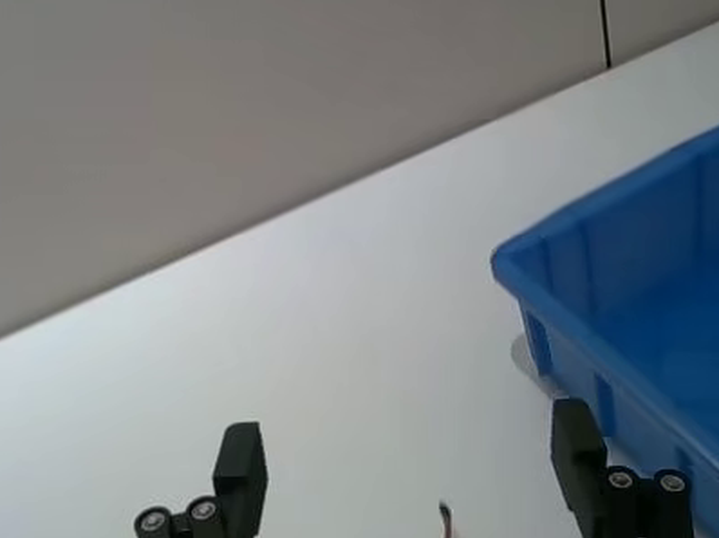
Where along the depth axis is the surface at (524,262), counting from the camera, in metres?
About 0.331 meters.

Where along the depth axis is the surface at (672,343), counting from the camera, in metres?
About 0.348 meters.

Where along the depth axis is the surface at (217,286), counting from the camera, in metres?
About 0.488 meters.

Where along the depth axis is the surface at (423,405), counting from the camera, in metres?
About 0.371 meters.

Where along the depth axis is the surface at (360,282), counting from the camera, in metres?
About 0.456 meters.

